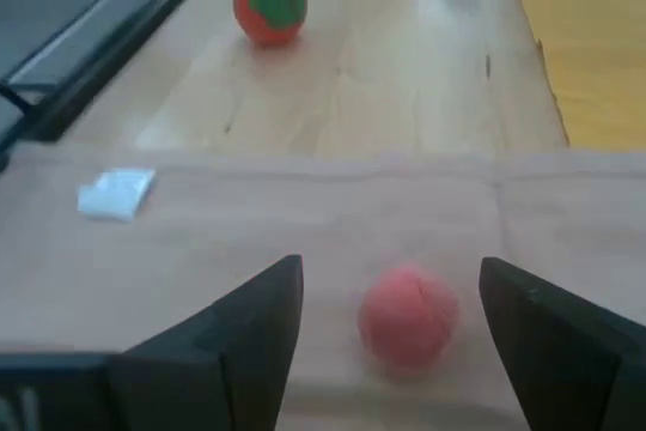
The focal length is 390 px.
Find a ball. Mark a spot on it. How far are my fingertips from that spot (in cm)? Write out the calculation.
Where the fingertips would meet: pixel (397, 279), depth ≈ 10.9 cm
Ball: pixel (269, 18), depth ≈ 23.1 cm
Forward = object depth - fingertip depth = 23.1 - 10.9 = 12.2 cm
Right of the fingertips ≈ -6.4 cm
Down from the fingertips ≈ -13.4 cm
Straight-line distance = √(forward² + right² + down²) = √(12.2² + (-6.4)² + (-13.4)²) = 19.2 cm
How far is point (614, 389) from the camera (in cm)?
6.0
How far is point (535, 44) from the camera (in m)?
0.237
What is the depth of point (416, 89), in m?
0.214
